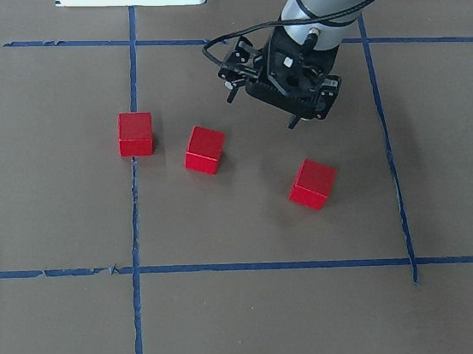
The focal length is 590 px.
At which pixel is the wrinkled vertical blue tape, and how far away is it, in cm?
(370, 71), 99.5 cm
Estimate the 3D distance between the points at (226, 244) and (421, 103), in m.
0.416
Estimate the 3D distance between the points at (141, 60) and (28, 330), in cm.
46.8
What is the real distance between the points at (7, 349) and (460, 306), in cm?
63.1
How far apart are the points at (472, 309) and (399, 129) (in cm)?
30.1
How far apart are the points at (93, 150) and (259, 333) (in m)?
0.371
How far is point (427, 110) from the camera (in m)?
0.969
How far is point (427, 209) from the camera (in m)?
0.891
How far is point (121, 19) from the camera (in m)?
1.015
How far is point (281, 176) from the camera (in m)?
0.906
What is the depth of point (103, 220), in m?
0.865
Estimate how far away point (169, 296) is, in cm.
81.7
